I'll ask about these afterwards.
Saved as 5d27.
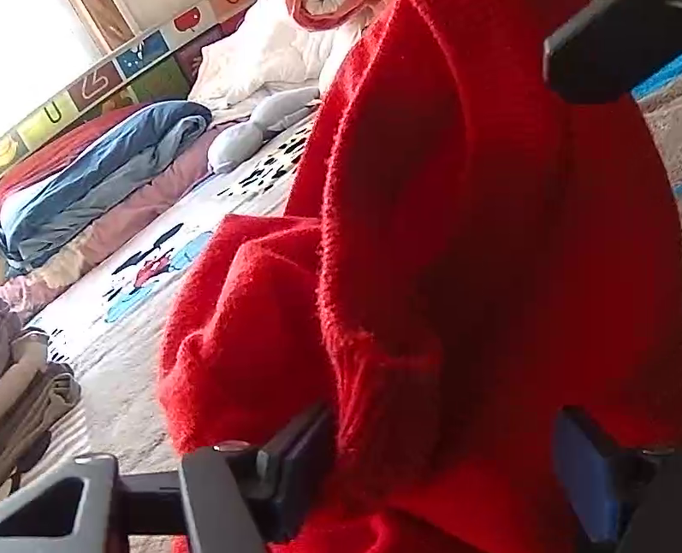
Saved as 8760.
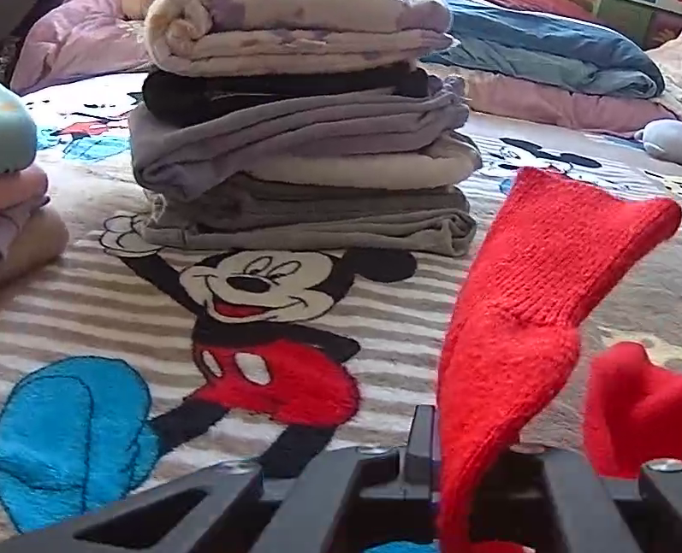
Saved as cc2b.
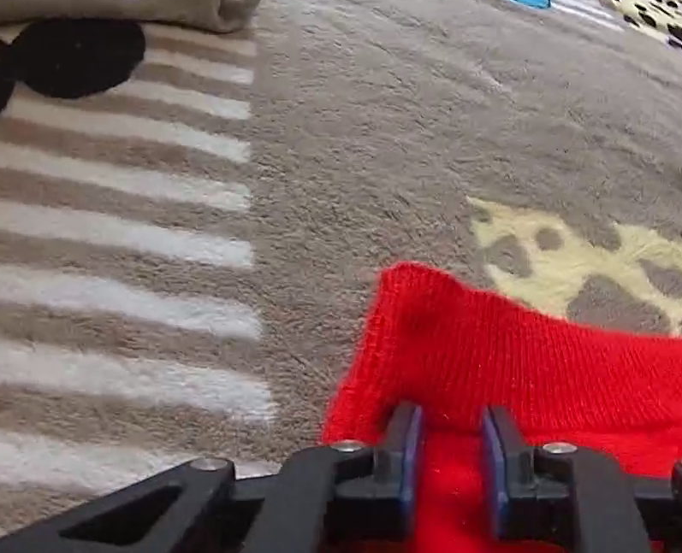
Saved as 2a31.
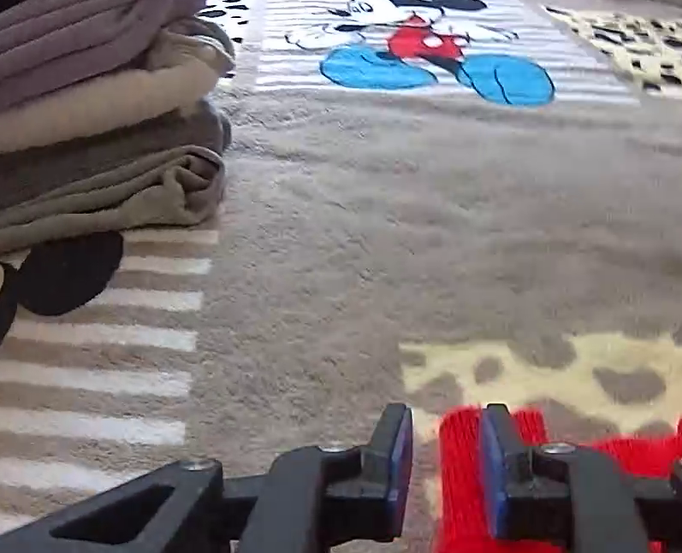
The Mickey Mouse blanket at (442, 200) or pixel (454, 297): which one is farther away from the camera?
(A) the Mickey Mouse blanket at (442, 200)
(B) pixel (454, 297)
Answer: (A)
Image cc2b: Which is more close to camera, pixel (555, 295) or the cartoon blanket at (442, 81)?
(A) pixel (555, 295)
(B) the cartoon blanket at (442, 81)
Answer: (A)
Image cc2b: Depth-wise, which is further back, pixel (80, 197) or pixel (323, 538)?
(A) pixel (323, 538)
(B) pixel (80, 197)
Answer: (B)
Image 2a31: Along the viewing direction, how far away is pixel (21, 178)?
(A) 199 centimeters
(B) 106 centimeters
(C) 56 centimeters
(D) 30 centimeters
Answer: (D)
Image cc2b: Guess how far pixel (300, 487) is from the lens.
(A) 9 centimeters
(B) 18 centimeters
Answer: (A)
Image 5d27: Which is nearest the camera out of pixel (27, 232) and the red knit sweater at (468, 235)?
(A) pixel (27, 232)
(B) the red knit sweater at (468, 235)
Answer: (B)
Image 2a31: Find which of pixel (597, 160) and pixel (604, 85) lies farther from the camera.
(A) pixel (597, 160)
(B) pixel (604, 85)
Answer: (B)
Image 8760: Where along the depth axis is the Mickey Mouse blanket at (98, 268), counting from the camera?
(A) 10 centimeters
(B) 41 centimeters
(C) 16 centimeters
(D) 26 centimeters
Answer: (B)
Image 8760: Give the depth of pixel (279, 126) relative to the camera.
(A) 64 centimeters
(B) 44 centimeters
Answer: (B)
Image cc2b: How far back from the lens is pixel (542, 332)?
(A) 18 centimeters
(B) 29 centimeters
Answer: (A)
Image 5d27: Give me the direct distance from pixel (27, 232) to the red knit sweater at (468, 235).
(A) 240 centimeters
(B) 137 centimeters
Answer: (B)
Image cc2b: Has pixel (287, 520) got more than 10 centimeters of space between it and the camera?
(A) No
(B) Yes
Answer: (A)
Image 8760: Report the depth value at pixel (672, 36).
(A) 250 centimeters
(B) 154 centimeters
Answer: (B)
